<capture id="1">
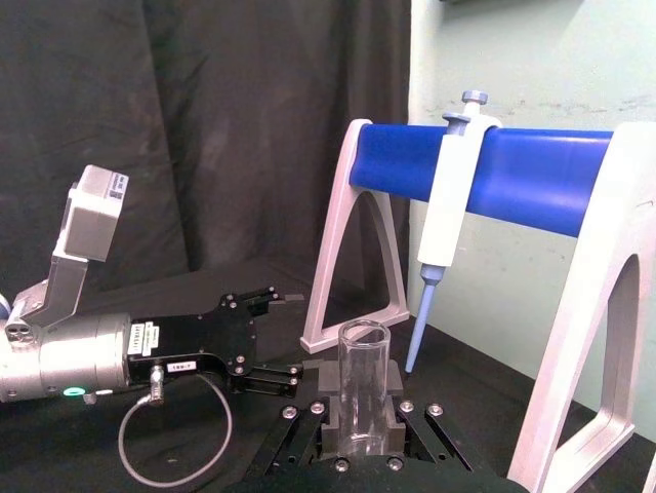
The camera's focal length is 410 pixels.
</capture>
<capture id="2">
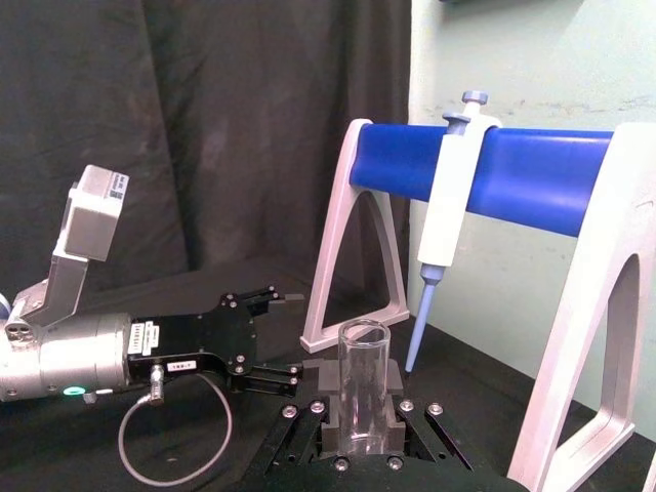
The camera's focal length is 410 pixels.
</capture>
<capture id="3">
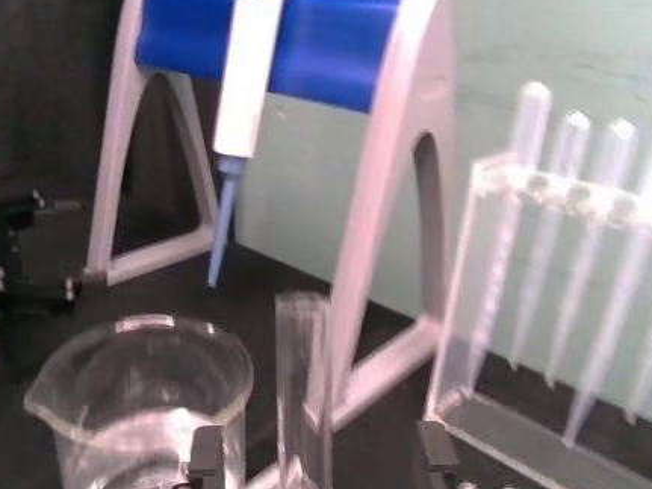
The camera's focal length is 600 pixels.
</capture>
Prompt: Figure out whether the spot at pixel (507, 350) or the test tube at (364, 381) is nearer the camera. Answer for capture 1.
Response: Going with the test tube at (364, 381).

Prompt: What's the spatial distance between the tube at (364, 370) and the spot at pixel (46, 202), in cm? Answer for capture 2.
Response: roughly 64.1 centimeters

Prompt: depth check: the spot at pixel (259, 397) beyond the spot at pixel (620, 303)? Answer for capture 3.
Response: yes

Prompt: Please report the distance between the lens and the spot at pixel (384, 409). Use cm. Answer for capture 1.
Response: Depth: 13.9 centimeters.

